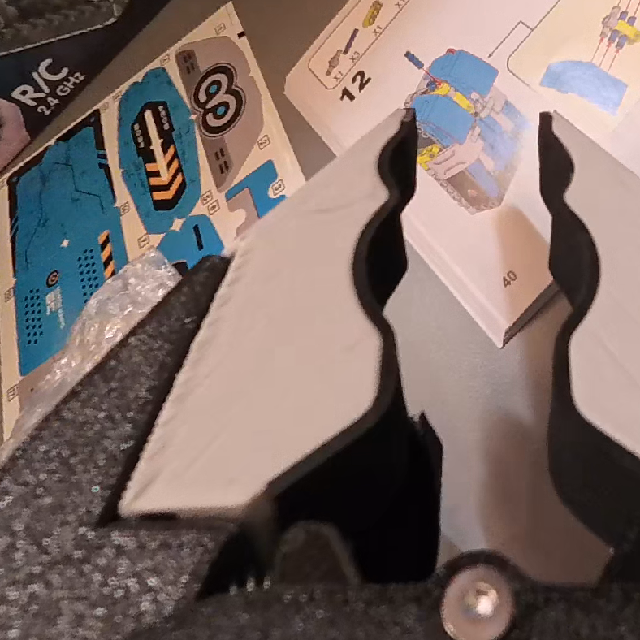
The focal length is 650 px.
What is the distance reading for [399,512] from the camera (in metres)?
0.170

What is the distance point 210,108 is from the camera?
0.251m

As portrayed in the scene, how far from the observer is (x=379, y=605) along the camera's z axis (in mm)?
58

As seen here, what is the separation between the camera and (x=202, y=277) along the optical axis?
0.317 ft

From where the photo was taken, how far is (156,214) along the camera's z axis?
0.251 metres

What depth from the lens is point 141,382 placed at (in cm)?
8.5

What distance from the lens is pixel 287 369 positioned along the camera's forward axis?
0.270 ft

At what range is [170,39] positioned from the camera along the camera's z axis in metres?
0.276

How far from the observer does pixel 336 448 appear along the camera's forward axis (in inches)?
2.87
